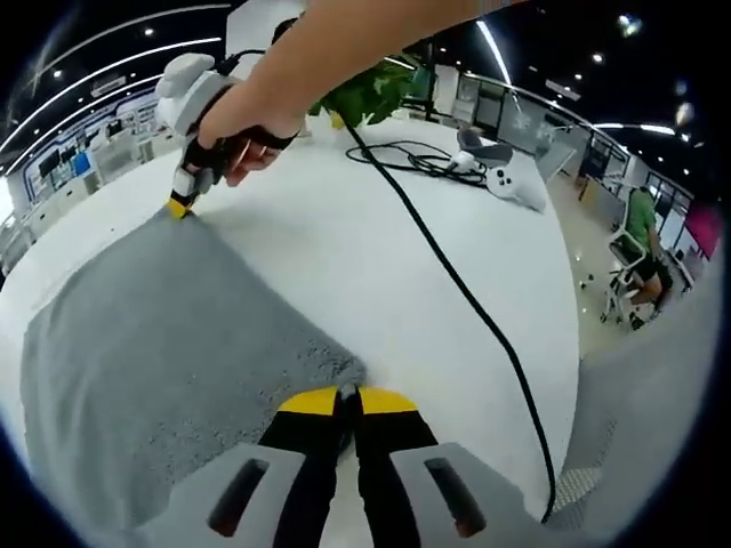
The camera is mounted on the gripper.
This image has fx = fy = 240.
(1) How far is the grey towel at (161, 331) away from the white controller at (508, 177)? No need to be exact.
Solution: approximately 540 mm
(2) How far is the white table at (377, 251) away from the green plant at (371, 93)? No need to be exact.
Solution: approximately 394 mm
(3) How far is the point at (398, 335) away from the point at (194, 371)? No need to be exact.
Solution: approximately 138 mm
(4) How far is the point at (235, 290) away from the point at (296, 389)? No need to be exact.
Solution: approximately 90 mm
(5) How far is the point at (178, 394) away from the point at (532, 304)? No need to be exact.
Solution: approximately 297 mm
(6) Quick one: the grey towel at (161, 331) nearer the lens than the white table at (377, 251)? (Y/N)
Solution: Y
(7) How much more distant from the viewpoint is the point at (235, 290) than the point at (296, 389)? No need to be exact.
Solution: approximately 45 mm
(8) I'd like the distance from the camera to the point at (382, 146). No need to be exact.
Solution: approximately 548 mm
